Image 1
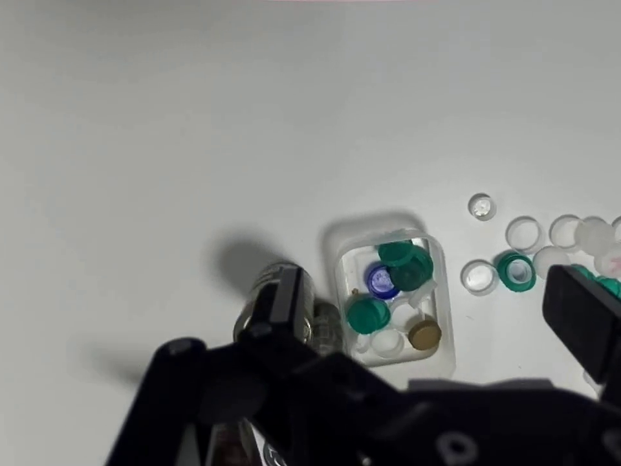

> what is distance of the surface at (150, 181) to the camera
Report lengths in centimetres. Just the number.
49.1
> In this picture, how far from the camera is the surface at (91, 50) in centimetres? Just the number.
45.7
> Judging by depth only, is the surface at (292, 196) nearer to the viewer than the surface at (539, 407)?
no
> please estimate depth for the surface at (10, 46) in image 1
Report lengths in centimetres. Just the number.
45.9
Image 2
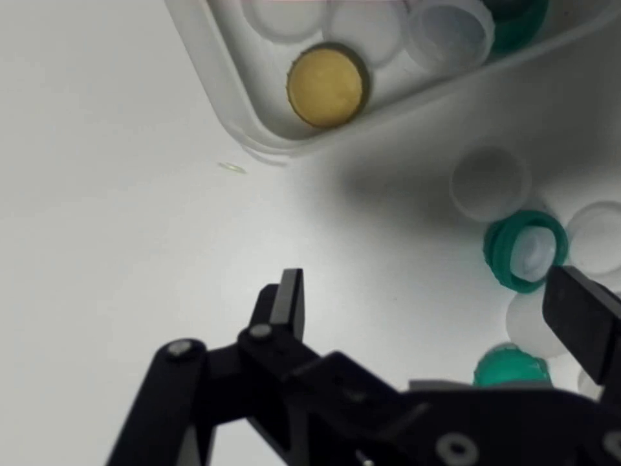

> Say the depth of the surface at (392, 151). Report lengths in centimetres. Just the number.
22.5
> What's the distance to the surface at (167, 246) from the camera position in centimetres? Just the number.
24.8
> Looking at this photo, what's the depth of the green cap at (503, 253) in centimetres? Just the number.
20.8
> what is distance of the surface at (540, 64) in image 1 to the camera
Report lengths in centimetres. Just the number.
44.3
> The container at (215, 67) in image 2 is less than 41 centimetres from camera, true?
yes
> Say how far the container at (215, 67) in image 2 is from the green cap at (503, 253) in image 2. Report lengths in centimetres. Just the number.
16.2
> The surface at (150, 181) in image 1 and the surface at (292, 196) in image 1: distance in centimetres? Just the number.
15.4
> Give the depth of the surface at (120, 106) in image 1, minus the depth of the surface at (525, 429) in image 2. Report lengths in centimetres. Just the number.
39.5
